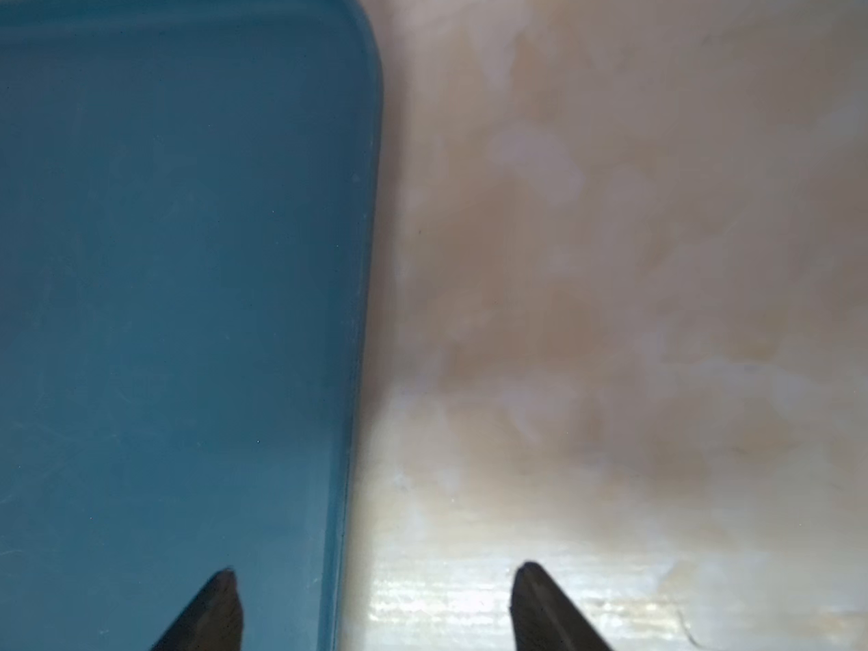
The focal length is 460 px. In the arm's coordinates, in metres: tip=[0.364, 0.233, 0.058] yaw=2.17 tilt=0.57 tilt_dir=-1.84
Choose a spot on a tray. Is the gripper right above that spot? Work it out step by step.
Tray: pixel (57, 259)
Going straight down, the gripper lands at: (427, 509)
Offset right in the picture ≈ -0.138 m
Offset up in the picture ≈ 0.071 m
Picture right, in the arm's axes = (cos(yaw), sin(yaw)) = (cos(2.17), sin(2.17)) = (-0.564, 0.826)
Picture up, in the arm's axes = (-sin(yaw), cos(yaw)) = (-0.826, -0.564)
Move = offset right × picture right + offset up × picture up = -0.138 × (-0.564, 0.826) + 0.071 × (-0.826, -0.564) = (0.019, -0.154) m
New position = tip + move = (0.364, 0.233) + (0.019, -0.154) = (0.383, 0.079) m
Distance to move = √(0.019² + (-0.154)²) = 0.155 m
Lined up (within 0.02 m)? 0.155 ≥ 0.02, so no
